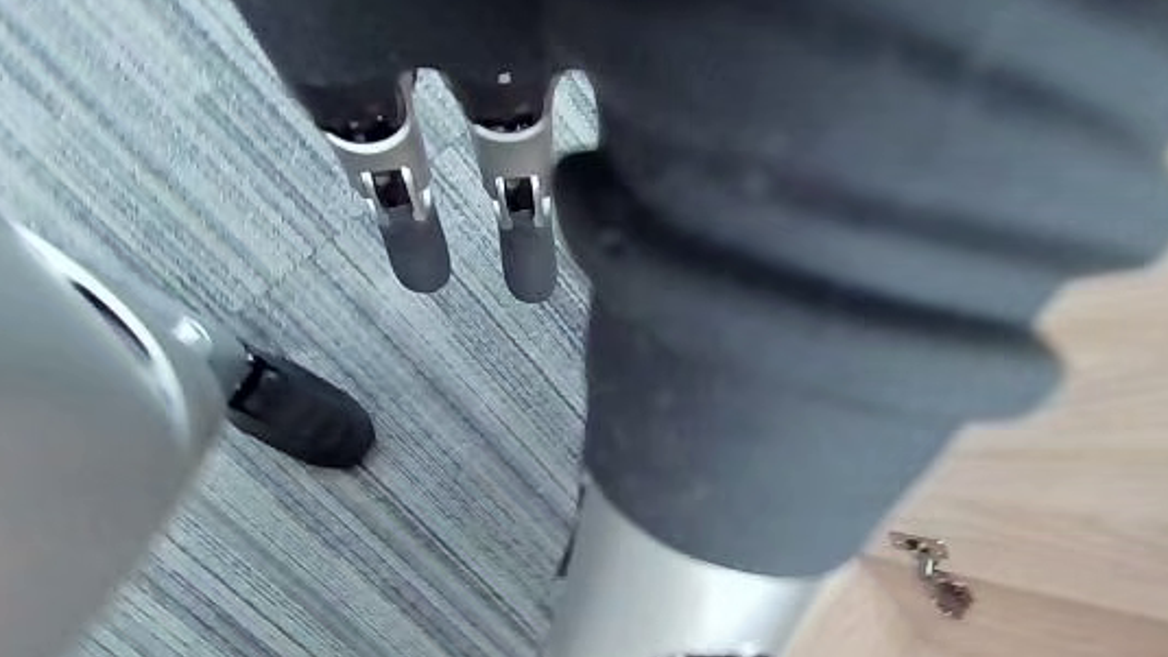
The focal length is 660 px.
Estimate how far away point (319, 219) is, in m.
0.56
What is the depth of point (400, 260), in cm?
19.3
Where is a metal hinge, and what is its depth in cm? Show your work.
Pixel: (950, 596)
Edge pixels: (912, 535), (966, 611)
Size in pixels = √((966 − 912)² + (611 − 535)²) = 93 px
Actual size ≈ 9.4 cm
Depth = focal length × actual size ÷ size in pixels = 660 × 9.4 ÷ 93 = 66.7 cm
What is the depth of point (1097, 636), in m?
0.54
